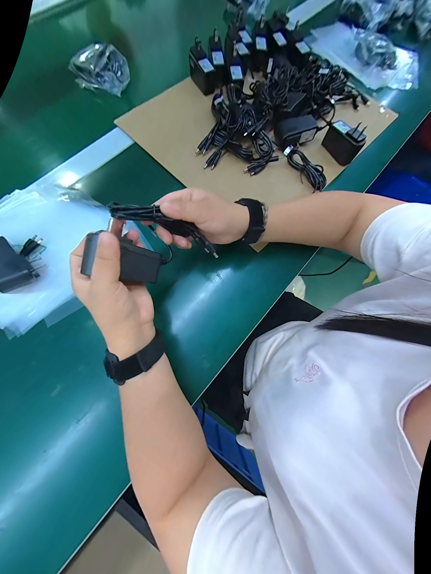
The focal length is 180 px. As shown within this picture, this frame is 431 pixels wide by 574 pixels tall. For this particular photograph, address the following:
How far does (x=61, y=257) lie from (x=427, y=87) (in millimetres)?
940

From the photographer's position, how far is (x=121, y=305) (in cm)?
17.5

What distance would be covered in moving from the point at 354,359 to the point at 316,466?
10.8cm

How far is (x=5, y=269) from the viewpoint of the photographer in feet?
0.820

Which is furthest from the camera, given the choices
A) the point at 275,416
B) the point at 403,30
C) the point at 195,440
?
the point at 403,30

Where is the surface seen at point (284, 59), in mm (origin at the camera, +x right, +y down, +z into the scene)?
(154, -504, 405)

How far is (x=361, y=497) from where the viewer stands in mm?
119

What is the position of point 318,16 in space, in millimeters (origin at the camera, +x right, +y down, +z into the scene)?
(300, -786, 531)

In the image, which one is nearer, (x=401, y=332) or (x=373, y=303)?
(x=401, y=332)

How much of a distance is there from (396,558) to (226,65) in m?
0.667

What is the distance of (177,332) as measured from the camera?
1.027 ft

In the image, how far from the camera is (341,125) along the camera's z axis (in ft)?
1.143

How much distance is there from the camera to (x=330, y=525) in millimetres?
119

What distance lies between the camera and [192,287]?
1.163 feet

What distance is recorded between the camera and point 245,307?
1.111ft

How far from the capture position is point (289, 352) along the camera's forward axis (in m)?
0.285

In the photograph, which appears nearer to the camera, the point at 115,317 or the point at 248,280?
the point at 115,317

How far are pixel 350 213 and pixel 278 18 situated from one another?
0.510 metres

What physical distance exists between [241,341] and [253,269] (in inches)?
5.19

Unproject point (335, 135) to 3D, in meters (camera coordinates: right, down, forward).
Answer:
(0.232, -0.292, 0.353)

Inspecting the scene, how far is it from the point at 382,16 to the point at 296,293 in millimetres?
925

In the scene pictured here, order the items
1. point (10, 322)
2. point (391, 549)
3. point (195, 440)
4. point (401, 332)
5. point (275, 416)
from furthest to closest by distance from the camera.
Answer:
point (10, 322)
point (195, 440)
point (275, 416)
point (401, 332)
point (391, 549)

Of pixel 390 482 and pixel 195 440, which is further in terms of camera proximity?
pixel 195 440
